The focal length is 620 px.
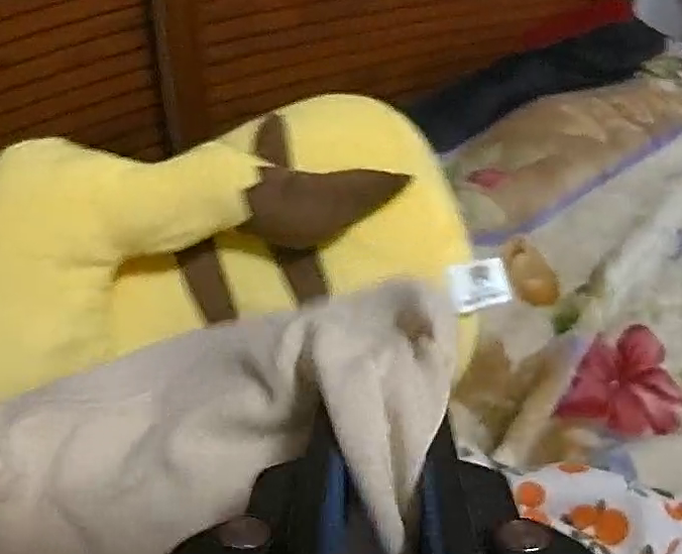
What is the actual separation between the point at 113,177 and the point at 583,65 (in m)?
0.720

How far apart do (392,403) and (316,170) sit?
0.858 ft

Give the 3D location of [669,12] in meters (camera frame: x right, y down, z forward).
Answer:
(1.017, -0.821, 1.616)

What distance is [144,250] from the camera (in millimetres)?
344

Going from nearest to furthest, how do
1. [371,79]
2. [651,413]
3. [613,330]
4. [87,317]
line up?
1. [87,317]
2. [651,413]
3. [613,330]
4. [371,79]

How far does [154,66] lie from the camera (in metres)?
0.617

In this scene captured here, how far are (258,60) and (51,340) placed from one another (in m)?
0.425

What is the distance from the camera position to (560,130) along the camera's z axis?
2.337 ft

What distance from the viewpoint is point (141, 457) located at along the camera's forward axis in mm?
144

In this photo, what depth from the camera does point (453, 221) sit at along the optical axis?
39.5 centimetres

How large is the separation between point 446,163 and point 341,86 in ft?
0.540

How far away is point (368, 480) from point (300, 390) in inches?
1.43

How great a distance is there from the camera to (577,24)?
82.6 cm

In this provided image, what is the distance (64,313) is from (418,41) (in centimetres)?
57.7

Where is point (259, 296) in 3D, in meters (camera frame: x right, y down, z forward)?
(-0.048, 0.011, 0.370)

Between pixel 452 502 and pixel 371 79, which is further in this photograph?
pixel 371 79

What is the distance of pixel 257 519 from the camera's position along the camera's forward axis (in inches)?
3.18

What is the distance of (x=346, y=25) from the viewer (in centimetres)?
67.1

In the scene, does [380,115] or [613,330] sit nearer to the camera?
[380,115]

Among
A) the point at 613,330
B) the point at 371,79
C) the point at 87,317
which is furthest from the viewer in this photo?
the point at 371,79

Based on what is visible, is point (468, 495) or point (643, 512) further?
point (643, 512)

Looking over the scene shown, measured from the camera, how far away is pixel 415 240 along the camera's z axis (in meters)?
0.377

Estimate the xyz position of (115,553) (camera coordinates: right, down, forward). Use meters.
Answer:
(-0.055, 0.066, 0.132)
